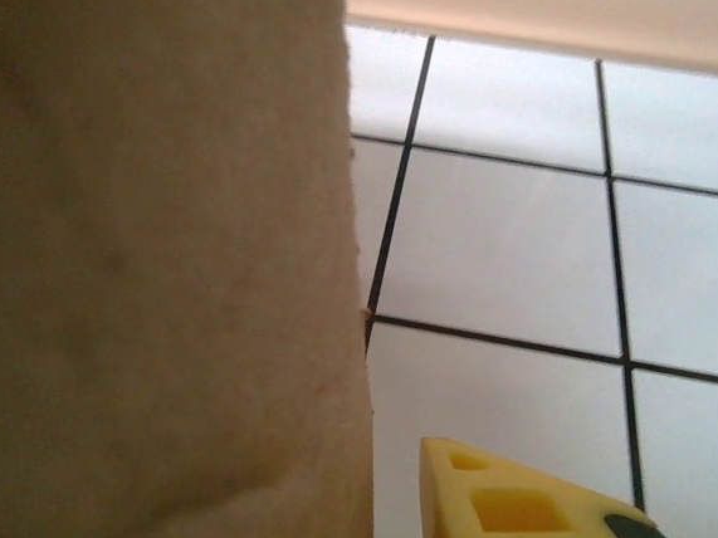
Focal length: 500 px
Prompt: How far away does point x=645, y=113 sit from the point where this was shot?
Response: 26.6 cm

Prompt: Which one's nearer, point x=458, y=111 or point x=480, y=500?
Response: point x=480, y=500

Prompt: Point x=455, y=49 is how far from the camera?
Response: 29.7 cm

